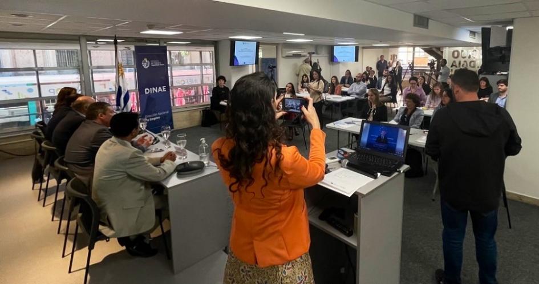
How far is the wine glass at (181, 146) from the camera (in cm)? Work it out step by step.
Edges: (181, 133), (182, 159)
Actual size across the view ≈ 24.8 cm
Size in the image = √((182 − 181)² + (159 − 133)²) = 26 px
Focal length ≈ 320 px
Depth = focal length × actual size ÷ size in the image = 320 × 24.8 ÷ 26 = 305.2 cm
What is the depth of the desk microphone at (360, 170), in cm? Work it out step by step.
Edges: (339, 161), (378, 177)
Actual size across the view ≈ 26.2 cm
Size in the image = √((378 − 339)² + (177 − 161)²) = 42 px
Depth = focal length × actual size ÷ size in the image = 320 × 26.2 ÷ 42 = 199.6 cm
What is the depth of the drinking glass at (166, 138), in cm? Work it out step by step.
Edges: (165, 125), (165, 148)
Actual size across the view ≈ 23.2 cm
Size in the image = 148 − 125 = 23 px
Depth = focal length × actual size ÷ size in the image = 320 × 23.2 ÷ 23 = 322.8 cm
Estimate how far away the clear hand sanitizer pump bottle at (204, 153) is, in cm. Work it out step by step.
Edges: (205, 138), (205, 165)
Actual size across the view ≈ 23.9 cm
Size in the image = 165 − 138 = 27 px
Depth = focal length × actual size ÷ size in the image = 320 × 23.9 ÷ 27 = 283.3 cm
